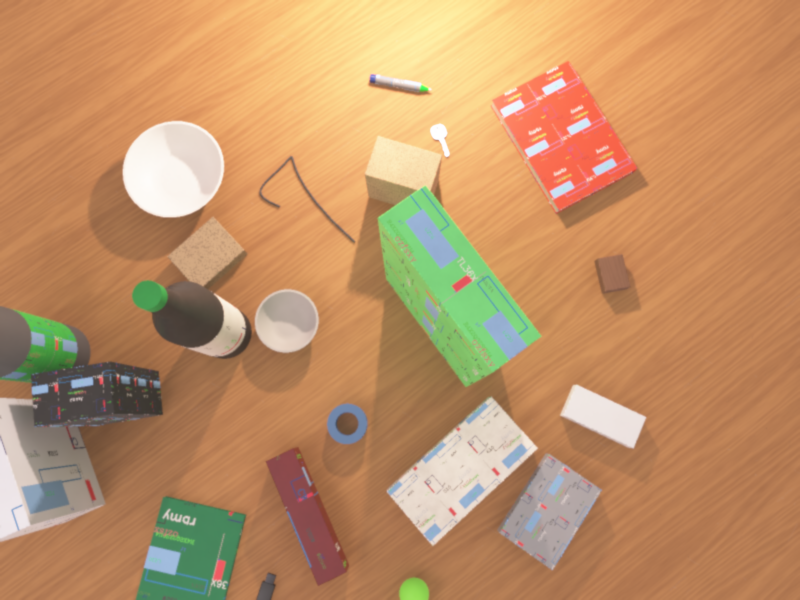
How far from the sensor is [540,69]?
41.02 inches

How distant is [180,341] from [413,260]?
0.30 m

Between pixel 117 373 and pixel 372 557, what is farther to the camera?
pixel 372 557

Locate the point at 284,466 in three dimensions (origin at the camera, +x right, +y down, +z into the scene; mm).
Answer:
(-155, 223, 895)

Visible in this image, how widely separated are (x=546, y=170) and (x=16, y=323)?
73.5 cm

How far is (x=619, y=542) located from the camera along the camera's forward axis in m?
0.92

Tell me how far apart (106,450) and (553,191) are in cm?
74.3

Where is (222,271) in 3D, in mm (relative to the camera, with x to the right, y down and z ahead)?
(-258, -41, 972)

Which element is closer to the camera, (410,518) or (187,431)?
(410,518)

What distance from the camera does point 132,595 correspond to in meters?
0.91

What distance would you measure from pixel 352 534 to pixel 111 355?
43.1 cm

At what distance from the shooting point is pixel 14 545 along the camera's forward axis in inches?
36.36

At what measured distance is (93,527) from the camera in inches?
36.49

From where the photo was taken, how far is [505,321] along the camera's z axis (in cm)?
66.6

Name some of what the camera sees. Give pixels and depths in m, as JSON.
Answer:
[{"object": "box", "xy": [603, 416], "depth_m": 0.927}]

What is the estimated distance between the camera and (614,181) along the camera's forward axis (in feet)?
3.31

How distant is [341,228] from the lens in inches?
39.21
